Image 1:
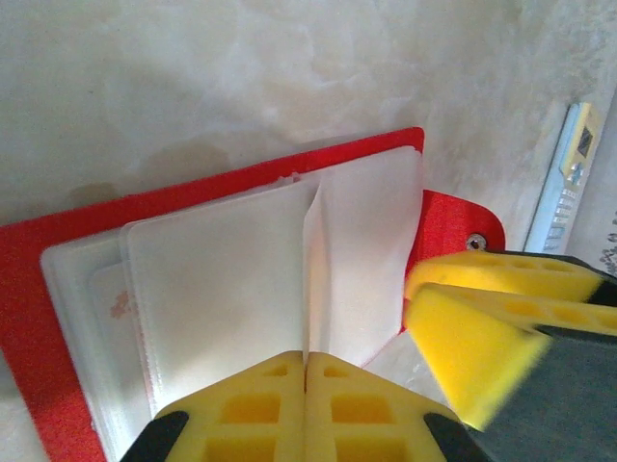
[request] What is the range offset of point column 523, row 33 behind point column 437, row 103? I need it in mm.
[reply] About 47 millimeters
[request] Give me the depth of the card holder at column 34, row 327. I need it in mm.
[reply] About 78 millimeters
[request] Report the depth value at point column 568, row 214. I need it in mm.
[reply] About 381 millimeters
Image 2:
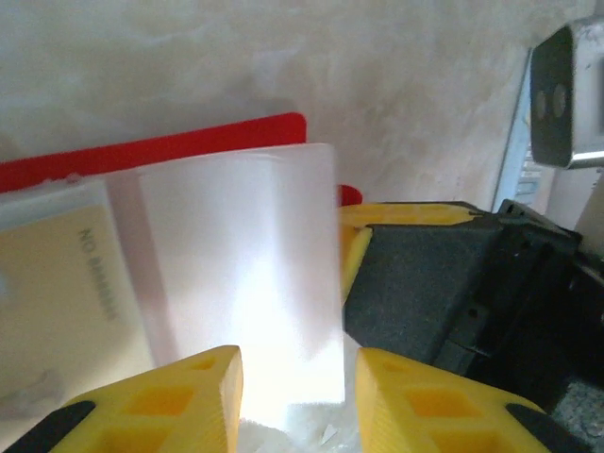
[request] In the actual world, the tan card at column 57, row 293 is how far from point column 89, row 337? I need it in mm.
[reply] About 14 millimeters
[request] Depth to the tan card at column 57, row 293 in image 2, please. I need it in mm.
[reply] About 81 millimeters
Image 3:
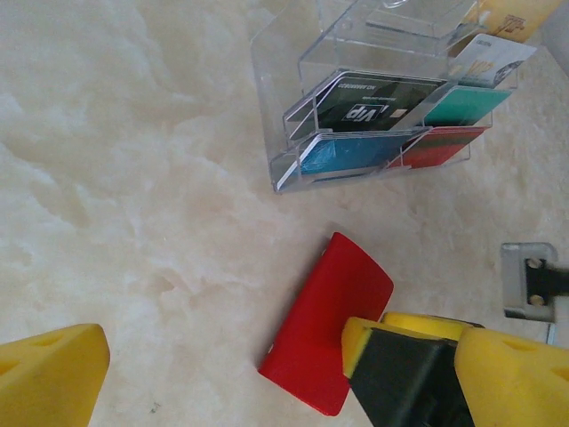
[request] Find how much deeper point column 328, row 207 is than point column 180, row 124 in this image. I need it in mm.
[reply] About 60 millimeters
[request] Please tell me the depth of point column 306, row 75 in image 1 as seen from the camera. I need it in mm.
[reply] About 114 millimeters
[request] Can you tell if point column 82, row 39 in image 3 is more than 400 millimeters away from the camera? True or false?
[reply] False
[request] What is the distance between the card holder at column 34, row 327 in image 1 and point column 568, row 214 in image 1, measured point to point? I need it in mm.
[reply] About 447 millimeters
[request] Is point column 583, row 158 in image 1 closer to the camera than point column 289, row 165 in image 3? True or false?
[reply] False
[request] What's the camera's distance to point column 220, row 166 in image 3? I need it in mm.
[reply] About 216 millimeters
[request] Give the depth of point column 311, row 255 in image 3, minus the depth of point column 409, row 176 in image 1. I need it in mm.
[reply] 88 millimeters
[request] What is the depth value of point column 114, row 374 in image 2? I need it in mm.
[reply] About 94 millimeters
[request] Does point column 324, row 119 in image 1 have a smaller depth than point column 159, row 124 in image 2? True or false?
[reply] False
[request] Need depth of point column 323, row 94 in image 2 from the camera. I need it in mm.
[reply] About 146 millimeters
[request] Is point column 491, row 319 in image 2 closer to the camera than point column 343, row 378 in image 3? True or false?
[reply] True
